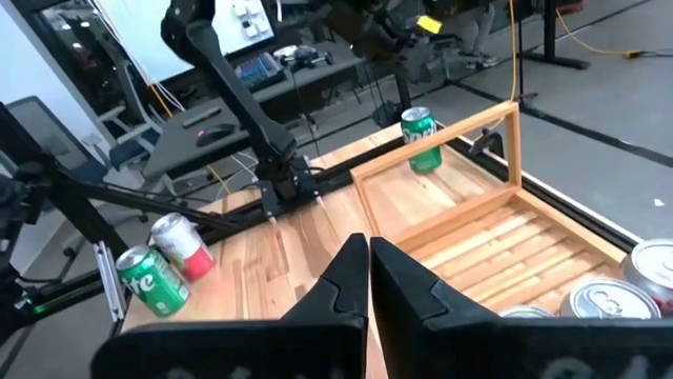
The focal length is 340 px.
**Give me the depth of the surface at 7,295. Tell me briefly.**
Close to 681 millimetres.

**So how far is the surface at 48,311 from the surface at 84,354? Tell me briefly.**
I get 1473 millimetres.

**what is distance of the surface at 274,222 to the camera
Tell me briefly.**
Somewhere near 720 millimetres.

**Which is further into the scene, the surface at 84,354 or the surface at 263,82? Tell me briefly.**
the surface at 84,354

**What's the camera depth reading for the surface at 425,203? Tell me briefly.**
I'd estimate 621 millimetres.

